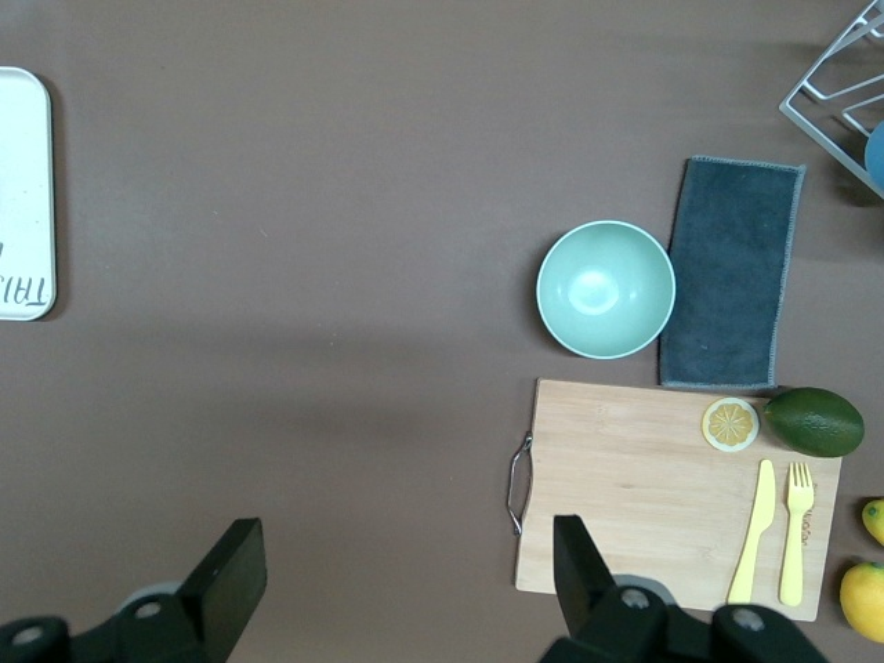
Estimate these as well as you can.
Question: Ignoring left-right and up-down, how far ahead of the fingers along the gripper's pointing direction is the green bowl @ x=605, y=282?
Answer: Moving straight along its axis, the tool tip reaches the level of the green bowl after 39.8 cm.

Question: In the wrist camera, up or down from the end effector centerline, how far is the green bowl?
Answer: To bring the jaws onto the green bowl vertically in the wrist view, the gripper should travel 6.7 cm up.

Question: Which way to the green bowl from the tool tip, left or right?
Answer: The green bowl lies to the gripper's right.

